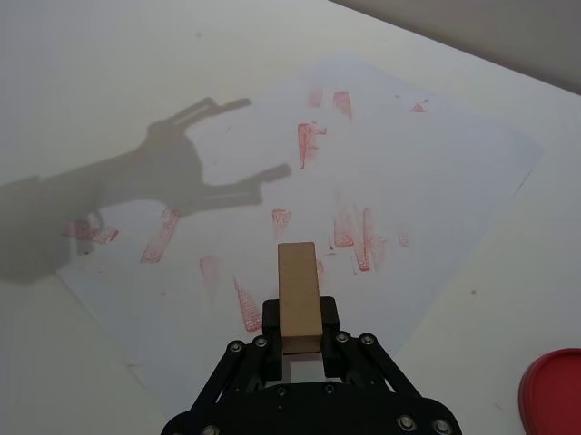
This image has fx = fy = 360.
[INFO] the stamp - width (cm): 1.8
[INFO] depth at the stamp (cm): 16.1
[INFO] the stamp maximum length (cm): 5.0
